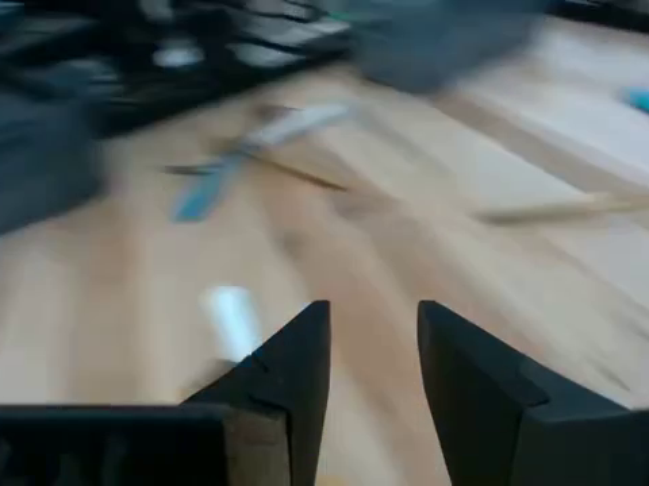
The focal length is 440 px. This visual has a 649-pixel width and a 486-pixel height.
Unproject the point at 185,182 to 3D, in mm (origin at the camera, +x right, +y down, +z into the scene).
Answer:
(-117, -51, 375)

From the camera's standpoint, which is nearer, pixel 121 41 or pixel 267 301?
pixel 267 301

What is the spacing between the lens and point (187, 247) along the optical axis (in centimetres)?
30.1

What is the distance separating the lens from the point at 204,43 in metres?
0.473

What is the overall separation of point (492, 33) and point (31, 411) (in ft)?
1.550

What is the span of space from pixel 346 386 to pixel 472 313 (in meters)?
0.070

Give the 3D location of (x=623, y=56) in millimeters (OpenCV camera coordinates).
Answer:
(270, -169, 386)

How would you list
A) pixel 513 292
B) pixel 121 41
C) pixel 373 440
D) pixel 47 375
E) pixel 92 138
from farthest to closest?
pixel 121 41
pixel 92 138
pixel 47 375
pixel 513 292
pixel 373 440

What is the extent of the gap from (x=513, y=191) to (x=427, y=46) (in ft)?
0.611

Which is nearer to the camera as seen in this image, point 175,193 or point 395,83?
point 175,193

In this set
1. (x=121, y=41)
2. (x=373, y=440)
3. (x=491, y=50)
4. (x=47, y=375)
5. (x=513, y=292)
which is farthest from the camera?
(x=121, y=41)

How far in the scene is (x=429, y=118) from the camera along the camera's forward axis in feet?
1.222

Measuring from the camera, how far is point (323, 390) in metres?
0.088

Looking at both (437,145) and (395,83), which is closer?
(437,145)

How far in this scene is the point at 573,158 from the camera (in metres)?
0.286

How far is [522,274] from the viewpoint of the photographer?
0.725ft

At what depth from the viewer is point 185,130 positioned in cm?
46.3

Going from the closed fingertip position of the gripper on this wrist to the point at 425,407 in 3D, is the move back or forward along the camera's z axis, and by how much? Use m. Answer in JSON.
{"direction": "forward", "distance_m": 0.070}

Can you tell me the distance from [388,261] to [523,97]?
0.719 feet

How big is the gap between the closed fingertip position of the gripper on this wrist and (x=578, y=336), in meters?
0.127

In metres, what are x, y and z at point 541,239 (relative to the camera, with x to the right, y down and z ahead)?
(0.118, -0.002, 0.236)

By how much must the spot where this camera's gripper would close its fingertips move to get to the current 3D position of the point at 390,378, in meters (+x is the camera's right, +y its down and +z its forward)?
(0.016, 0.041, 0.083)

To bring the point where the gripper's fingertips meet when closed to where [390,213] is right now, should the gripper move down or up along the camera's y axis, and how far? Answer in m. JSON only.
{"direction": "up", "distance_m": 0.037}

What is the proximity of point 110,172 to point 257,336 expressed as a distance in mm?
284

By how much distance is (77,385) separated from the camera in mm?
227

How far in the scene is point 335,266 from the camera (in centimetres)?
25.5

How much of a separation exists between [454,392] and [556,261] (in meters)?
0.174
